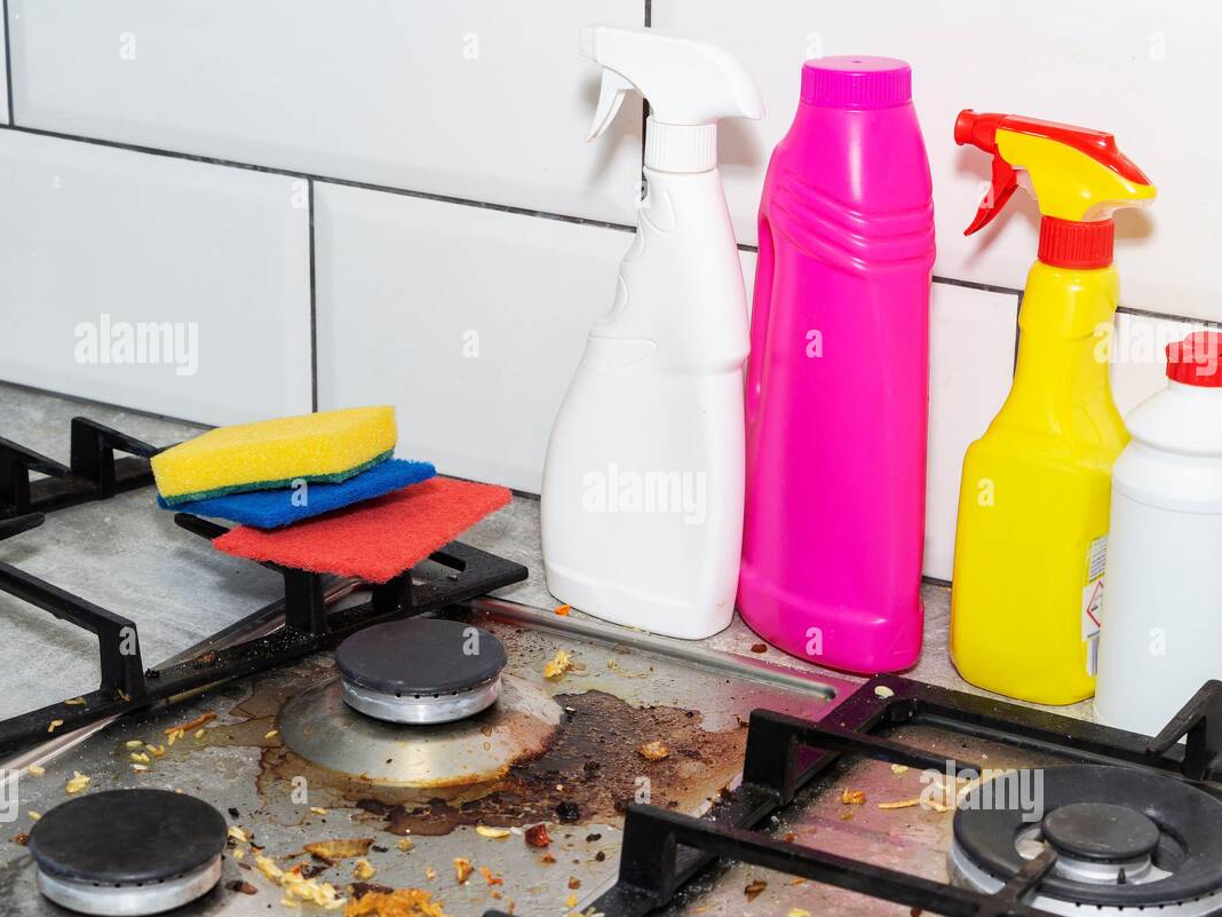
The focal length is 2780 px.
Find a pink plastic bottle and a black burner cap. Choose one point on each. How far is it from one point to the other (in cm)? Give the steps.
Pink plastic bottle: at (841, 374), depth ≈ 122.6 cm
Black burner cap: at (1073, 823), depth ≈ 105.4 cm
Offset in the image plane ≈ 19.6 cm
Depth offset = 122.6 - 105.4 = 17.2 cm
Distance = √(offset in the image plane² + depth offset²) = √(19.6² + 17.2²) = 26.1 cm
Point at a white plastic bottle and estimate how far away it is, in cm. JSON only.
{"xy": [658, 368], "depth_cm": 126.8}
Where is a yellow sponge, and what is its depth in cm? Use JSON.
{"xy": [276, 455], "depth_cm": 124.3}
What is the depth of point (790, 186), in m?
1.22
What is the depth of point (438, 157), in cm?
143.1
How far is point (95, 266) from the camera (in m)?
1.57
